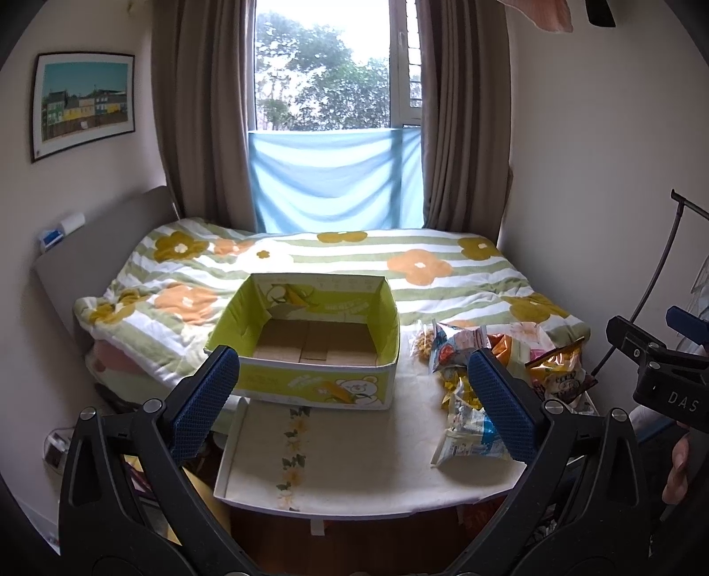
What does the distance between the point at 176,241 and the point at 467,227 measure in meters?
1.740

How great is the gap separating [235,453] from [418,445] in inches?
11.74

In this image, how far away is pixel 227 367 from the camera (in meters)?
0.099

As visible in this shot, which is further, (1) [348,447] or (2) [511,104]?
(2) [511,104]

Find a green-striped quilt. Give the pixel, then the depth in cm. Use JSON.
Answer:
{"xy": [443, 288], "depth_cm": 107.2}

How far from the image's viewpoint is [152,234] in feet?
3.936

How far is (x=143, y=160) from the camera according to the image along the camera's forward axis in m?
1.185

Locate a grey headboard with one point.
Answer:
(107, 239)

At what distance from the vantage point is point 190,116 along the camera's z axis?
1.227 m

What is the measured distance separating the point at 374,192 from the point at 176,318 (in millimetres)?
1351

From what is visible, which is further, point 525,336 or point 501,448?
point 525,336

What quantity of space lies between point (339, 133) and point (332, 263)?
2.816ft

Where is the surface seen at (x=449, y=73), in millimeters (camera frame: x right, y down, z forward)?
(513, -1076, 1134)

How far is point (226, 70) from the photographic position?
1104mm

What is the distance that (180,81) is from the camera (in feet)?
3.482

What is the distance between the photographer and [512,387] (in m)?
0.081

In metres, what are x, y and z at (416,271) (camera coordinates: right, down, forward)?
(0.270, 0.001, 1.174)

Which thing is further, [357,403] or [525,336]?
[525,336]

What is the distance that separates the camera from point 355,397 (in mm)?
389
